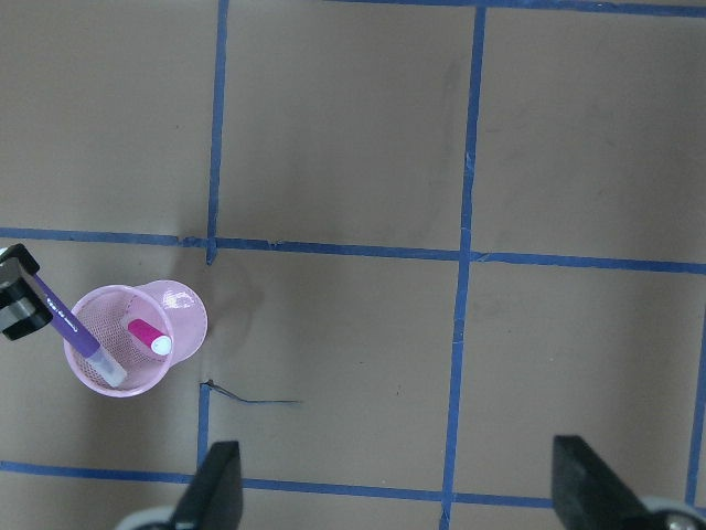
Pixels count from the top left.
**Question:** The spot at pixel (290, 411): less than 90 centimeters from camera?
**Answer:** Yes.

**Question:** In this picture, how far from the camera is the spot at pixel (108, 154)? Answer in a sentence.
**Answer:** The camera is 49.9 centimeters from the spot at pixel (108, 154).

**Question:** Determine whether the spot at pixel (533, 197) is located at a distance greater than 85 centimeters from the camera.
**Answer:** No.

